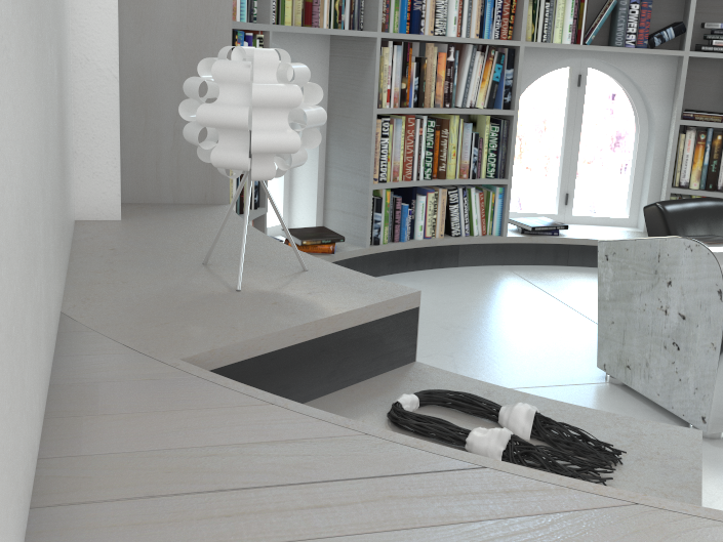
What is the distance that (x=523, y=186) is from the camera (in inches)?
1248

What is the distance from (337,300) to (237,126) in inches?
16.9

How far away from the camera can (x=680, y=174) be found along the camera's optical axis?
5208 millimetres

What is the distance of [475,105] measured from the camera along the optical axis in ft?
16.6

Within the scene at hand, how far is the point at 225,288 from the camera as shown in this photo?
2034 millimetres

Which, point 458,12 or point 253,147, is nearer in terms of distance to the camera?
point 253,147

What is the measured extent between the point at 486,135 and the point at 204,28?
2.56 metres

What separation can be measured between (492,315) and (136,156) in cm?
204

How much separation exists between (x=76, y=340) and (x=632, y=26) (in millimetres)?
4212

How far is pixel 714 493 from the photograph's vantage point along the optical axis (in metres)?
2.67

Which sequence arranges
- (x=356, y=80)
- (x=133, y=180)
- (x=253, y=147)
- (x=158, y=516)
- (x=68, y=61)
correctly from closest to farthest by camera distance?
1. (x=158, y=516)
2. (x=253, y=147)
3. (x=68, y=61)
4. (x=133, y=180)
5. (x=356, y=80)

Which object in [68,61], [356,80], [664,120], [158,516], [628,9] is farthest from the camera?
[664,120]

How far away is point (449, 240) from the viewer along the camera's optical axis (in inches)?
203

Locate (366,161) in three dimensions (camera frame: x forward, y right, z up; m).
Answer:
(4.71, 0.03, 0.57)

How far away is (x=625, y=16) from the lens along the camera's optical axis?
5.03 meters

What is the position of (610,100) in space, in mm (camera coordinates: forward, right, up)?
(31348, 8676, 5926)

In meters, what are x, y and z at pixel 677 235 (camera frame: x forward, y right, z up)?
(3.39, 1.19, 0.14)

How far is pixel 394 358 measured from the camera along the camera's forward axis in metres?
2.07

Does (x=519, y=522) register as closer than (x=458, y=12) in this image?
Yes

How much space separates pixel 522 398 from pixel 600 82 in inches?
1222

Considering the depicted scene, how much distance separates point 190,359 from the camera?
1.61m

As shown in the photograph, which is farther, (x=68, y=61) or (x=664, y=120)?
(x=664, y=120)

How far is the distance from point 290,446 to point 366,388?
69 cm
